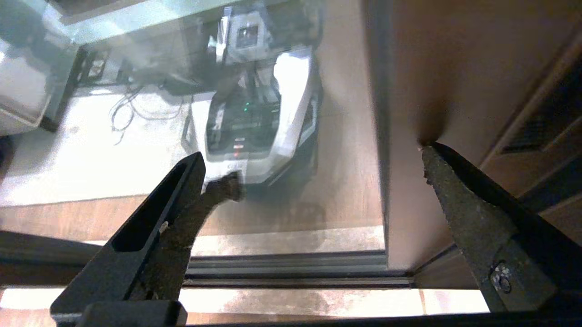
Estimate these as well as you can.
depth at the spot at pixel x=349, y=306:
115.4 centimetres.
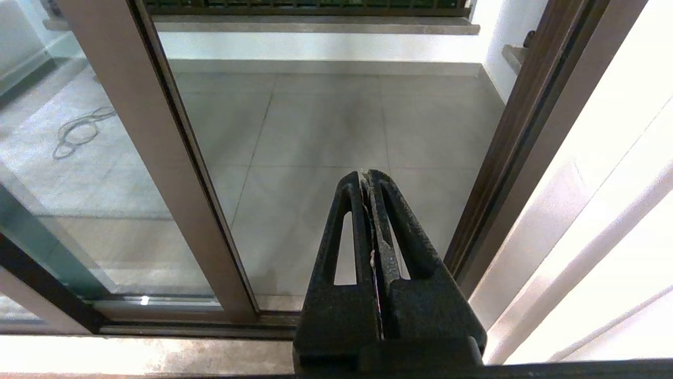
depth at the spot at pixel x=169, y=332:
112.2 centimetres.
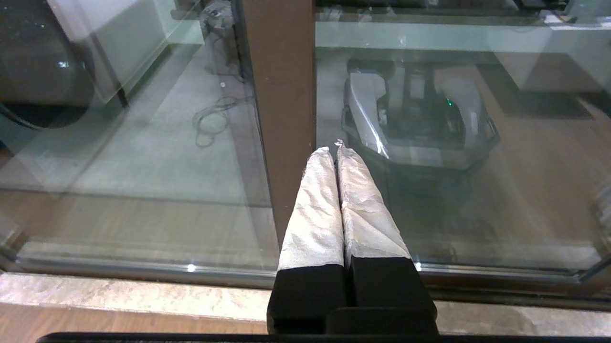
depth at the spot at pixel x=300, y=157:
30.1 centimetres.
